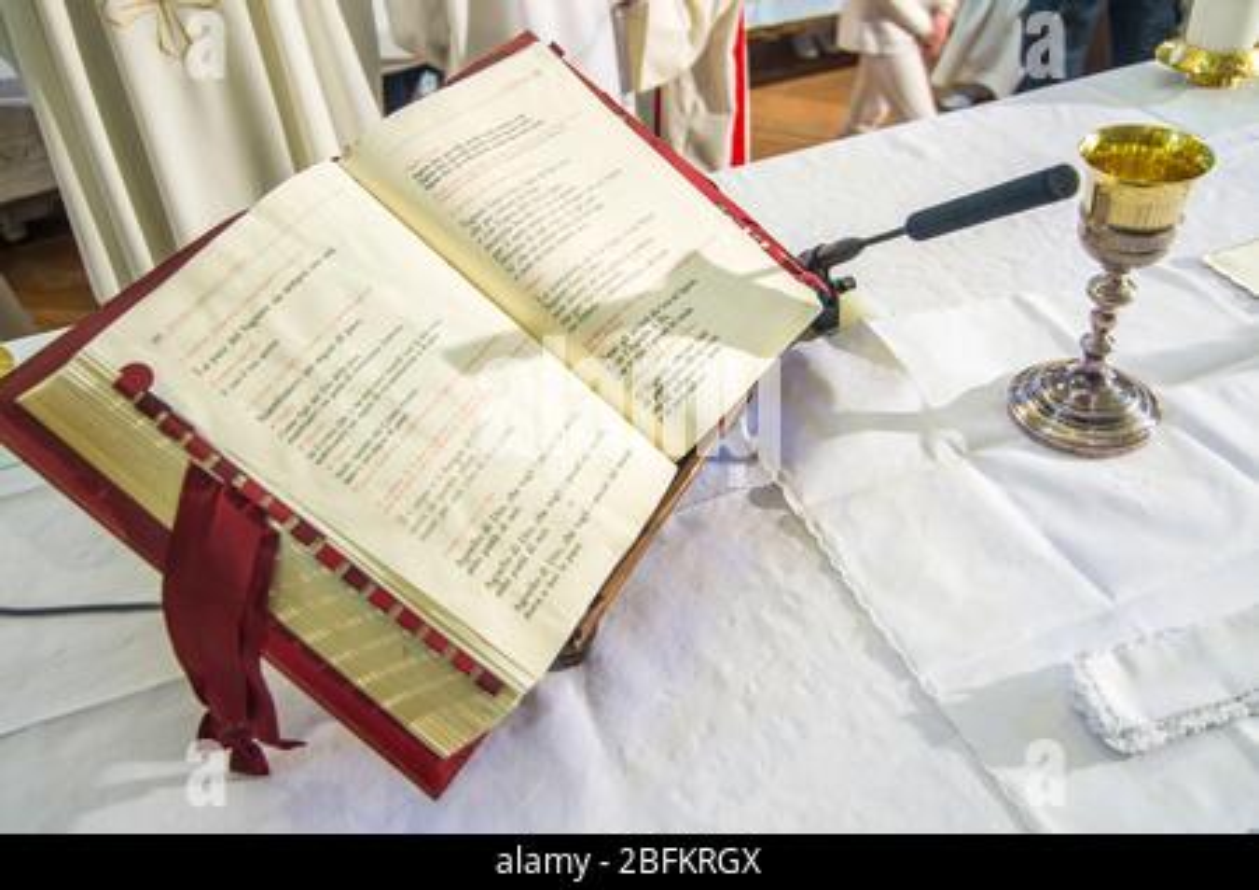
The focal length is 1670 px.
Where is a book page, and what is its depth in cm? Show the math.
Pixel: (401, 418)
Endpoints: (200, 256), (602, 580)
Apparent size = √((602 - 200)² + (580 - 256)²) = 516 px
Real size ≈ 30.2 cm
Depth = focal length × real size / apparent size = 1670 × 30.2 / 516 = 97.7 cm
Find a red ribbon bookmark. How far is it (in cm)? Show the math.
Pixel: (225, 614)
Endpoints: (200, 468), (244, 773)
Apparent size = √((244 - 200)² + (773 - 468)²) = 308 px
Real size ≈ 17.3 cm
Depth = focal length × real size / apparent size = 1670 × 17.3 / 308 = 93.8 cm
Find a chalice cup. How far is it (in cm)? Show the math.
Pixel: (1120, 247)
Endpoints: (1070, 451), (1154, 127)
Apparent size = √((1154 - 1070)² + (451 - 127)²) = 335 px
Real size ≈ 22.8 cm
Depth = focal length × real size / apparent size = 1670 × 22.8 / 335 = 113.7 cm
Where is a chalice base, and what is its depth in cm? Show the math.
Pixel: (1084, 410)
Endpoints: (1011, 396), (1156, 421)
Apparent size = √((1156 - 1011)² + (421 - 396)²) = 147 px
Real size ≈ 10.2 cm
Depth = focal length × real size / apparent size = 1670 × 10.2 / 147 = 115.9 cm
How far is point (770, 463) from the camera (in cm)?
115.5
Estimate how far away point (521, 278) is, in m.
1.067
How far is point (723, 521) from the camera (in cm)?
111.8
